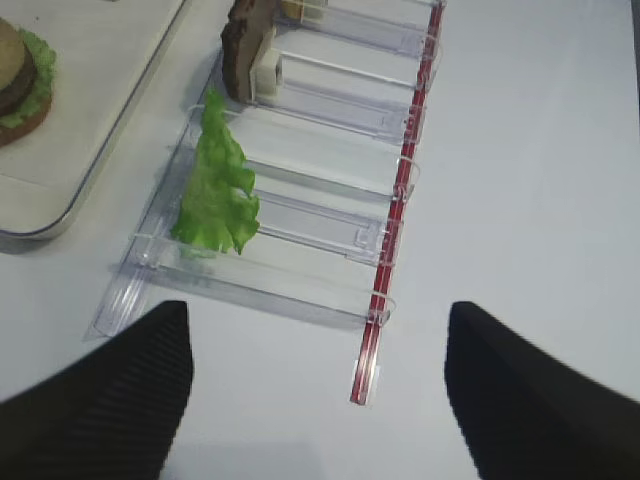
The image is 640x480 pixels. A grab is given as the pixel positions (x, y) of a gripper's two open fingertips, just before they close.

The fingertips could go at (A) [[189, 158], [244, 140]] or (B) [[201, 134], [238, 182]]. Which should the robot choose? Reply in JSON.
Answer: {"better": "A", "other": "too_narrow"}

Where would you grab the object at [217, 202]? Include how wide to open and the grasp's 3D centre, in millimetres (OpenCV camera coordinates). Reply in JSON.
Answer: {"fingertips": [[172, 184], [274, 154]], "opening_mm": 66, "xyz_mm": [-61, -35, 303]}

